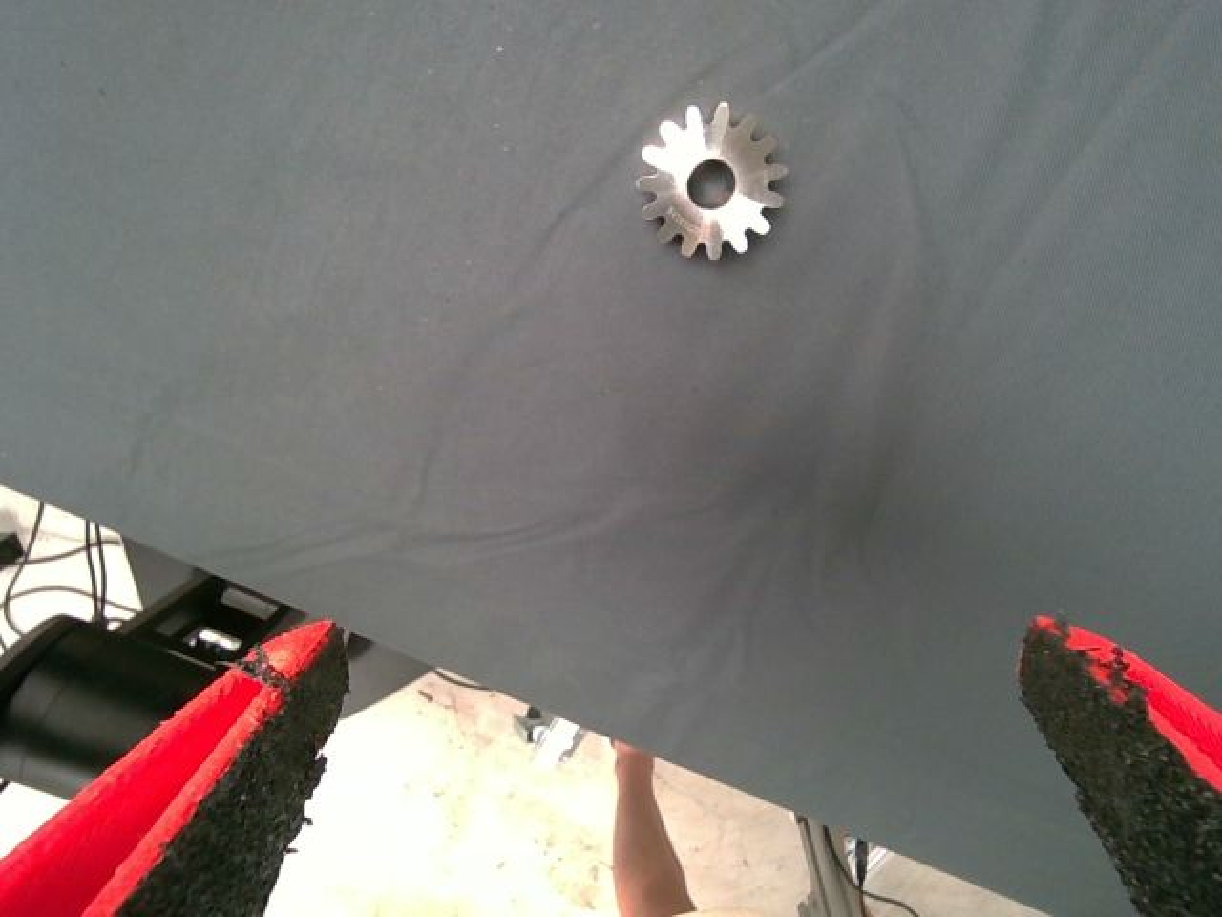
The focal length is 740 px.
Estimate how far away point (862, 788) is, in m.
0.396
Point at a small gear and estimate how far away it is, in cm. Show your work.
Position in the image: (718, 151)
Opposite edges: (660, 132), (762, 234)
Span in the image = √((762 - 660)² + (234 - 132)²) = 144 px
Physical span ≈ 5.3 cm
Depth = focal length · physical span / span in the image = 740 · 5.3 / 144 = 27.2 cm
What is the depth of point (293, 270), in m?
0.292
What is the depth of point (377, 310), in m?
0.299
